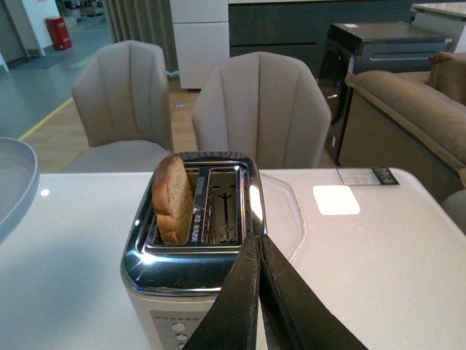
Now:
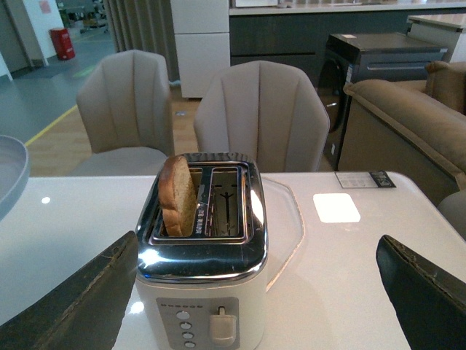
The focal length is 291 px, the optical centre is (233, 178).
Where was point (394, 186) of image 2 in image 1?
[397, 183]
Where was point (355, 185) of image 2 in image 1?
[357, 182]
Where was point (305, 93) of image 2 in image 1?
[306, 86]
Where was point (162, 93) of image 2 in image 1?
[159, 85]
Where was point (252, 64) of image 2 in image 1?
[252, 55]
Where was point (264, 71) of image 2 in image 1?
[264, 62]
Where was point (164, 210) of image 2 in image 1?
[159, 216]
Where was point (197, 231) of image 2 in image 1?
[193, 238]
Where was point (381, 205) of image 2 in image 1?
[383, 203]
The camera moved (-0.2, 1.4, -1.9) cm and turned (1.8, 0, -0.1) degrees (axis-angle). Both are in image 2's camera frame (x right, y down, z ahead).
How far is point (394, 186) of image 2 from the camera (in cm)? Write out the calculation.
Match in image 1: (397, 183)
Lens distortion: small
Without the rotation = (397, 183) rotated by (-1.8, 0, 0.1) degrees = (397, 192)
Disparity in y = 192 - 186 = 6 px, too small to triangulate
Depth ≈ 70.6 cm
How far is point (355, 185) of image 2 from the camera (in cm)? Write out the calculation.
Match in image 1: (357, 182)
Lens distortion: small
Without the rotation = (357, 182) rotated by (-1.8, 0, 0.1) degrees = (357, 191)
Disparity in y = 191 - 185 = 6 px, too small to triangulate
Depth ≈ 71.0 cm
